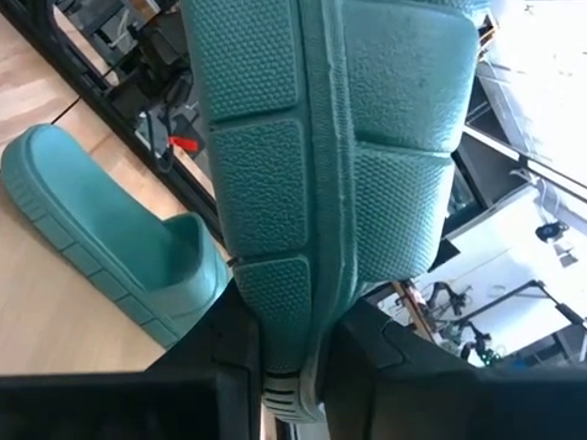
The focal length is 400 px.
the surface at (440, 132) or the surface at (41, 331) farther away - The surface at (41, 331).
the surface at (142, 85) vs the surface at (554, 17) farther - The surface at (554, 17).
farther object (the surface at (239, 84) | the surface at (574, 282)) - The surface at (574, 282).
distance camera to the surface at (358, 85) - 74 mm.
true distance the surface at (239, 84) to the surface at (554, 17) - 4419 mm.
